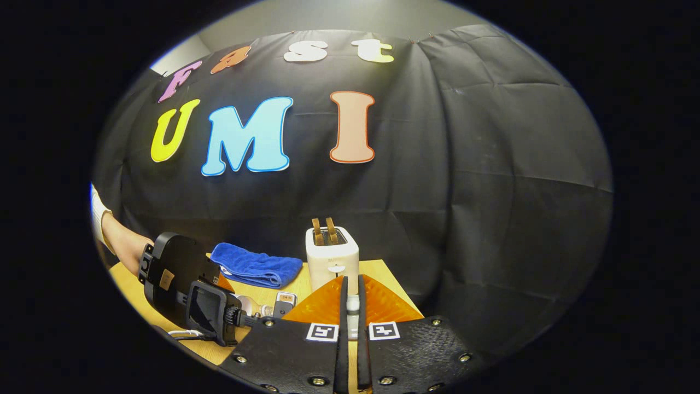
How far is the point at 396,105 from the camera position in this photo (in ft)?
1.917

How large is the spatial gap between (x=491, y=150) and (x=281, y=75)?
31.79 inches

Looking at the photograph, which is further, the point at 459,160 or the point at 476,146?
the point at 459,160

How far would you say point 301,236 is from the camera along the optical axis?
0.603 m

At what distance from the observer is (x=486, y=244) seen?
0.386m

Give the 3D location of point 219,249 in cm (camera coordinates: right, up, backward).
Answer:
(-49.9, -20.4, -50.6)

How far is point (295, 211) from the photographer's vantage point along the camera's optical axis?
0.582m

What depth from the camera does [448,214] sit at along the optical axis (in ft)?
1.724

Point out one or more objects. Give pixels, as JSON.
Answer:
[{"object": "teapot lid", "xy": [353, 305]}]

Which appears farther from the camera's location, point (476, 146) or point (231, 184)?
point (231, 184)

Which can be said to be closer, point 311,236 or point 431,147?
point 311,236

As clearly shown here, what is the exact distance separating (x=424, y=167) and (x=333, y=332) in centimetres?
63.0

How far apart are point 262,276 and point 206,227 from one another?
0.345 metres

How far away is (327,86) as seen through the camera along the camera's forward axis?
519 millimetres

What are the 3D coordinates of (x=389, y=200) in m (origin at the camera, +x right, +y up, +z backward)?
(0.149, 0.009, -0.642)

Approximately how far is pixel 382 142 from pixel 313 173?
0.287 m

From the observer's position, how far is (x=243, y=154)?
0.493m

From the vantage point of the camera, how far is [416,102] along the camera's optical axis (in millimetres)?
566
